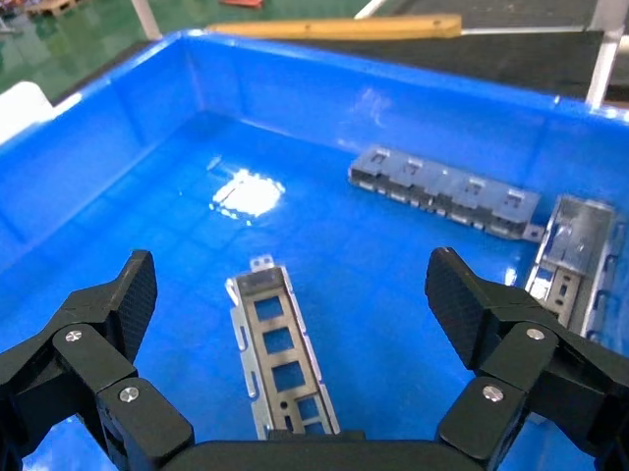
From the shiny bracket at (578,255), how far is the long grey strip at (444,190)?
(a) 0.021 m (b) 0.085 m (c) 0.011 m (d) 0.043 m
b
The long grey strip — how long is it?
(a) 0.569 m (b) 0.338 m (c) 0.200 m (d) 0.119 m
d
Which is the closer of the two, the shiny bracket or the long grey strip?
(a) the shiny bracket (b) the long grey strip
a
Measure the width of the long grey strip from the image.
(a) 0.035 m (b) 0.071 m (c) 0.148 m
a
